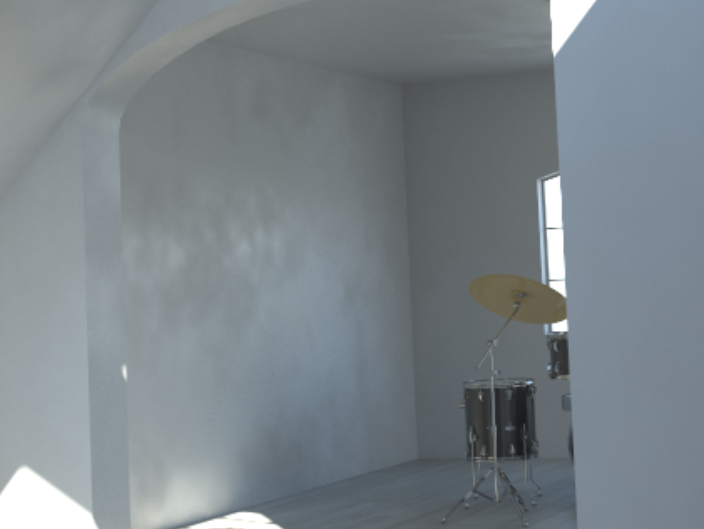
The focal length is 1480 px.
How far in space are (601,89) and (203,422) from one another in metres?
5.46

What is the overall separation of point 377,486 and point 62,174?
4162 mm

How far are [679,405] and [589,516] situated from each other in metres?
0.43

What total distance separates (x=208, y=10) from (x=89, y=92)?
70 cm

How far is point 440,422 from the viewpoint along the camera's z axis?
1165 centimetres

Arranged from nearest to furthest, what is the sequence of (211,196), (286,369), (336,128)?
(211,196)
(286,369)
(336,128)

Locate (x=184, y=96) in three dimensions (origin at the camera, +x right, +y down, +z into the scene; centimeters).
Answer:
(-101, -103, 924)

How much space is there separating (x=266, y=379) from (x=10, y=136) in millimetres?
3612

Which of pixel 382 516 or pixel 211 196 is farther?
pixel 211 196

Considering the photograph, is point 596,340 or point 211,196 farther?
point 211,196

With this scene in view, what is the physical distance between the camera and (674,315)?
4.16 meters

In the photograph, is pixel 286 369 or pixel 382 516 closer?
pixel 382 516

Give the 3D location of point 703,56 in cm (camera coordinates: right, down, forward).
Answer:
(99, -59, 411)

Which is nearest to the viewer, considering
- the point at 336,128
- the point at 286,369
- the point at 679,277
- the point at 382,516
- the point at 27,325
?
the point at 679,277

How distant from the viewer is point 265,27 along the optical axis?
29.7 feet

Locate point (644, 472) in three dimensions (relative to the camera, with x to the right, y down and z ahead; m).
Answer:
(0.83, 0.60, 4.21)

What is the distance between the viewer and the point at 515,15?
8.88 m

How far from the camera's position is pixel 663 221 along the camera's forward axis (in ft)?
13.7

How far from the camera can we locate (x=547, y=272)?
1130cm

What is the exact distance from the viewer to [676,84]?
163 inches

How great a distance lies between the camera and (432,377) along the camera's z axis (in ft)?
38.3

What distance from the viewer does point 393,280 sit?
1153cm

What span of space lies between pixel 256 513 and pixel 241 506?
27 cm
